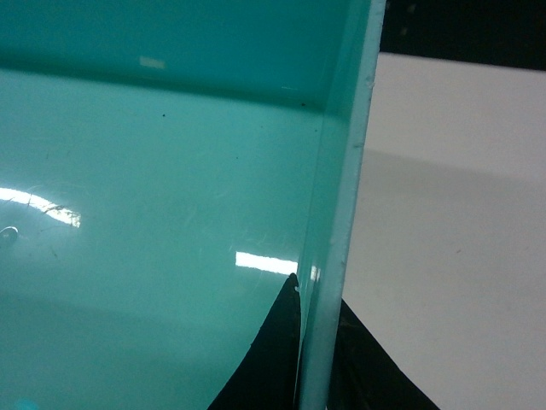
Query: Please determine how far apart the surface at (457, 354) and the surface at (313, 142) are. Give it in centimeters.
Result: 15.5
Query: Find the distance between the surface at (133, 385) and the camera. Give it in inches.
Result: 6.0
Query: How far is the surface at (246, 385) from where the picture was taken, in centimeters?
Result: 6.3
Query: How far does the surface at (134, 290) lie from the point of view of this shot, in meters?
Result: 0.166
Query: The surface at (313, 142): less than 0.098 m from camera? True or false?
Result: false
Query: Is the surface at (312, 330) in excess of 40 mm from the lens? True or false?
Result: true
